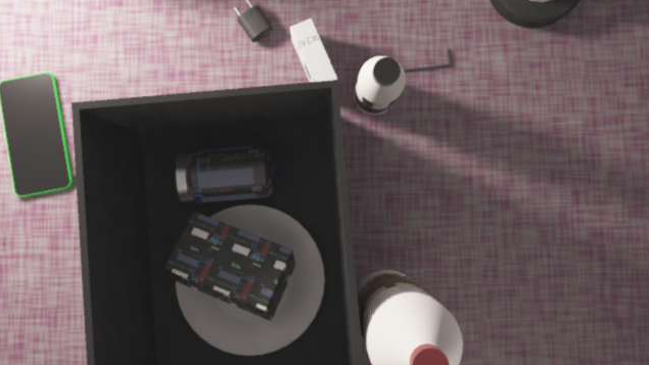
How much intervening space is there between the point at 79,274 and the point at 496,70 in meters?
0.611

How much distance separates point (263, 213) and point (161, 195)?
136 mm

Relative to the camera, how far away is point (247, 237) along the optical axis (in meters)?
0.727

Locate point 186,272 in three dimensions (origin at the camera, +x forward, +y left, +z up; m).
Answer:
(0.713, 0.157, -0.102)

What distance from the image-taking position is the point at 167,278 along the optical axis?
0.812 metres

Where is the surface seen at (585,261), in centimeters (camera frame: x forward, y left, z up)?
(82.3, -34.0, -10.2)

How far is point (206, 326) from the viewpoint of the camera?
0.798 m

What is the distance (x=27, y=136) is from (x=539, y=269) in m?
0.691

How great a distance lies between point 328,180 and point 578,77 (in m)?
0.362

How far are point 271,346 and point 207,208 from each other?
0.636ft

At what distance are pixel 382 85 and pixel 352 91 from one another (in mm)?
147

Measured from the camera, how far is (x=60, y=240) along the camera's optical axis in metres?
0.815

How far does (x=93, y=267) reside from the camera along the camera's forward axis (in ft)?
1.996

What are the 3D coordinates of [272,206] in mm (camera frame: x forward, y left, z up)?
(817, 68, -31)

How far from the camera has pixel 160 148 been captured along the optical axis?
0.817m

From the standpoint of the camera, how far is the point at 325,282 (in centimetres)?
81.5

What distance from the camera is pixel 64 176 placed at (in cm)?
80.9

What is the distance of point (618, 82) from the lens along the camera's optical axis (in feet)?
2.726
